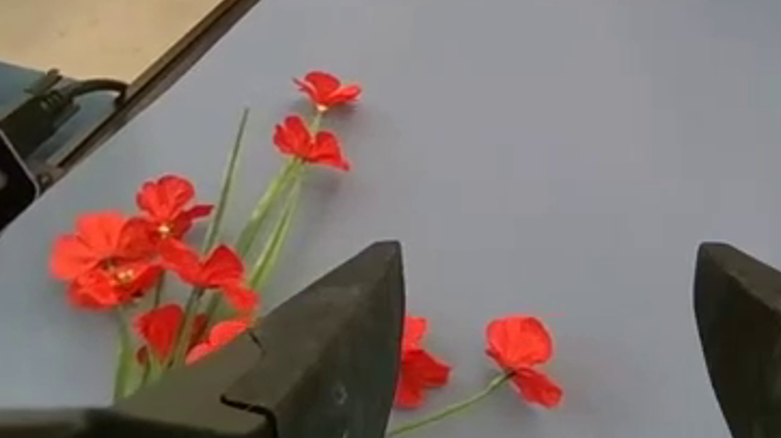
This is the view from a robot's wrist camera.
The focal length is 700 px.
[request] How far must the end effector travel sideways and vertically to aim directly at the red bloom at <518, 337> (cm)? A rough figure will do.
[reply] left by 0 cm / down by 9 cm
[request] fingertips—the green stem at <458, 408> distance (cm)? A rough figure will do.
[reply] 16 cm
[request] How much approach distance remains between the fingertips and the red bloom at <518, 337> (cm)? A rough figure will do.
[reply] 11 cm
